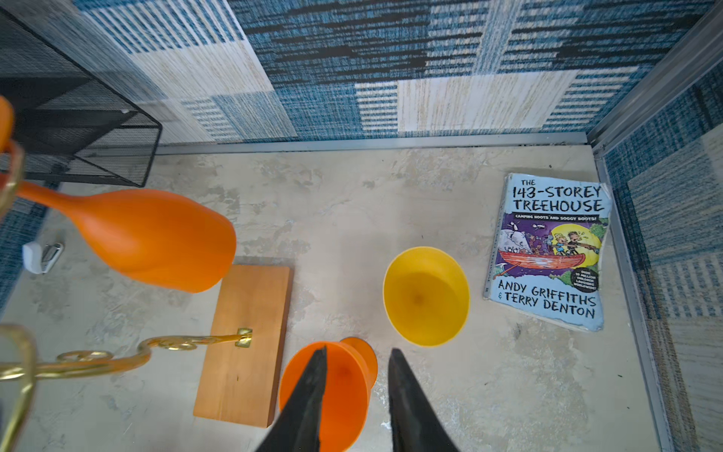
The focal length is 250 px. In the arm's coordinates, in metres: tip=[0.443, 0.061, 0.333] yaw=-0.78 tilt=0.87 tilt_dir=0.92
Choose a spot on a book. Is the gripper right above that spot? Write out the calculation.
Book: pixel (543, 278)
Where the gripper would land: (392, 345)
Offset right in the image ≈ 0.213 m
Offset up in the image ≈ 0.082 m
Image right, in the arm's axes = (cos(yaw), sin(yaw)) = (cos(-0.78), sin(-0.78)) = (0.711, -0.703)
Image up, in the arm's axes = (-sin(yaw), cos(yaw)) = (0.703, 0.711)
Move = offset right * image right + offset up * image up = 0.213 * (0.711, -0.703) + 0.082 * (0.703, 0.711) = (0.209, -0.091) m
Target = tip + move = (0.443, 0.061) + (0.209, -0.091) = (0.652, -0.030) m
Length of the move = sqrt(0.209^2 + (-0.091)^2) = 0.228 m
Lined up (within 0.02 m)? 0.228 >= 0.02, so no
